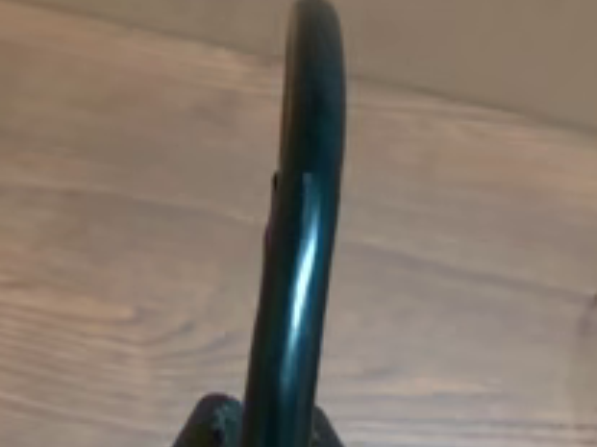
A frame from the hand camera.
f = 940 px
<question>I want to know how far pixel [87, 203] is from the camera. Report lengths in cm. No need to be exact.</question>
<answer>The depth of pixel [87, 203] is 70 centimetres.</answer>
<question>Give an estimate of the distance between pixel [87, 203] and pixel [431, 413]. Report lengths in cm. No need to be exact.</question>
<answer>The distance of pixel [87, 203] from pixel [431, 413] is about 29 centimetres.</answer>
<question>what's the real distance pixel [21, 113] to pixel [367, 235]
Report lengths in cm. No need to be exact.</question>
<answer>Taking depth into account, pixel [21, 113] and pixel [367, 235] are 29 centimetres apart.</answer>
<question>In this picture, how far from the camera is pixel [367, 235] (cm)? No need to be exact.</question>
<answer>The z-distance from the camera to pixel [367, 235] is 72 centimetres.</answer>
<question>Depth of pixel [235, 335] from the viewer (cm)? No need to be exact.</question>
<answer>Pixel [235, 335] has a depth from the camera of 66 centimetres.</answer>
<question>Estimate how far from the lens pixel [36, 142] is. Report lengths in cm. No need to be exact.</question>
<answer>The range from the camera to pixel [36, 142] is 72 centimetres.</answer>
